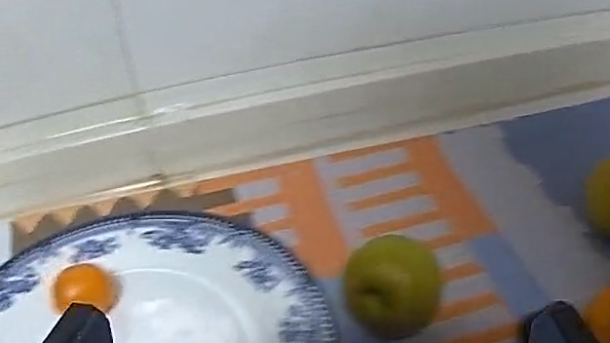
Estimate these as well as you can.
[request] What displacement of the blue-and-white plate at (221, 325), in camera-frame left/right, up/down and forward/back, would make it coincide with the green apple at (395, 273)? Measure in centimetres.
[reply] Right: 8.3 cm; up: 3.3 cm; back: 2.7 cm
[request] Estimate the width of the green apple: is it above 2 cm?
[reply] Yes
